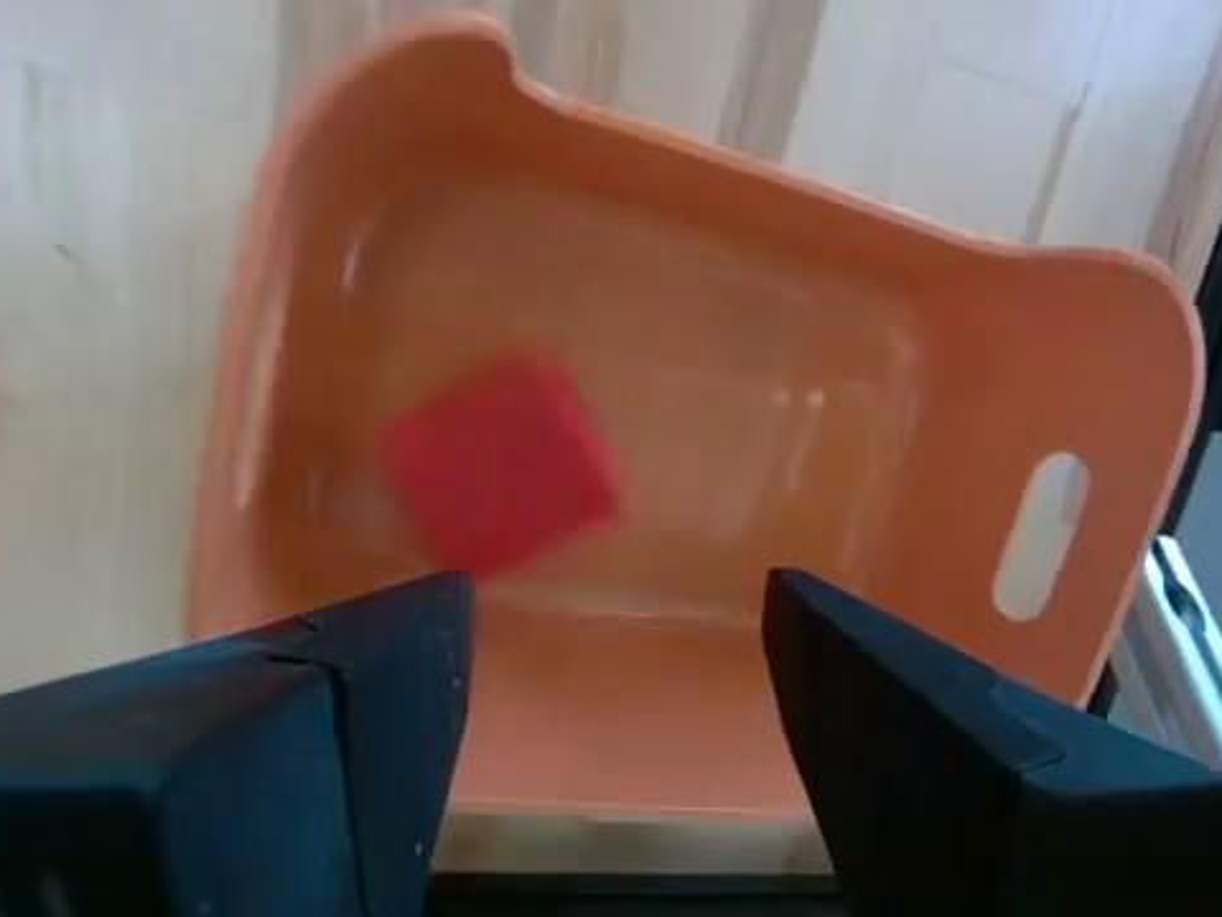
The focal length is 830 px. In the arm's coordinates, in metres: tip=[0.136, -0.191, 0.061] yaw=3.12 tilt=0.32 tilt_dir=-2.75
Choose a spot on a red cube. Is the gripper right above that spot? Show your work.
Red cube: at (505, 459)
Going straight down, the gripper lands at: (505, 495)
Error right in the image ≈ 0.000 m
Error up in the image ≈ 0.008 m
Image right, in the arm's axes = (cos(yaw), sin(yaw)) = (cos(3.12), sin(3.12)) = (-1.000, 0.022)
Image up, in the arm's axes = (-sin(yaw), cos(yaw)) = (-0.022, -1.000)
Move = error right × image right + error up × image up = 0.000 × (-1.000, 0.022) + 0.008 × (-0.022, -1.000) = (0.000, -0.008) m
Target = tip + move = (0.136, -0.191) + (0.000, -0.008) = (0.136, -0.199) m
Length of the move = √(0.000² + (-0.008)²) = 0.008 m
Lined up (within 0.02 m)? 0.008 < 0.02, so yes
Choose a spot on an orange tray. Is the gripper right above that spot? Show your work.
Orange tray: at (1047, 360)
Going straight down, the gripper lands at: (505, 495)
Error right in the image ≈ 0.101 m
Error up in the image ≈ 0.027 m
Image right, in the arm's axes = (cos(yaw), sin(yaw)) = (cos(3.12), sin(3.12)) = (-1.000, 0.022)
Image up, in the arm's axes = (-sin(yaw), cos(yaw)) = (-0.022, -1.000)
Move = error right × image right + error up × image up = 0.101 × (-1.000, 0.022) + 0.027 × (-0.022, -1.000) = (-0.102, -0.025) m
Target = tip + move = (0.136, -0.191) + (-0.102, -0.025) = (0.034, -0.216) m
Length of the move = √((-0.102)² + (-0.025)²) = 0.105 m
Lined up (within 0.02 m)? 0.105 ≥ 0.02, so no
